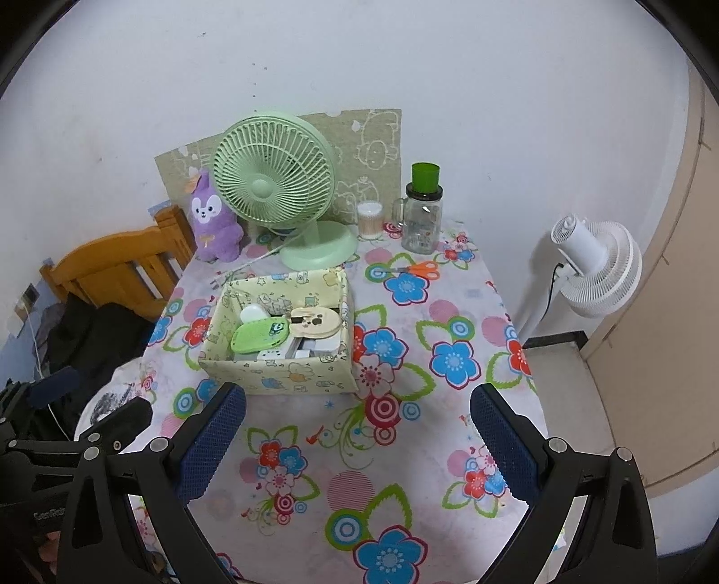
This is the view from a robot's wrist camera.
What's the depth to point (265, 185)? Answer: 37.0 centimeters
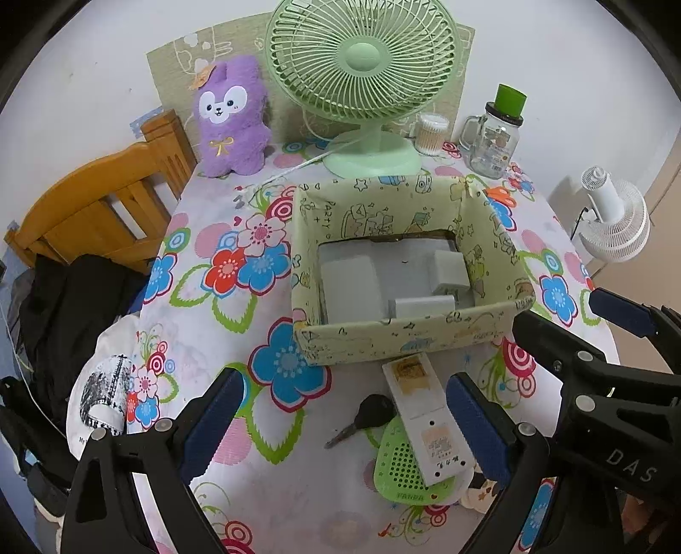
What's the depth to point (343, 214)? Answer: 26.4 centimeters
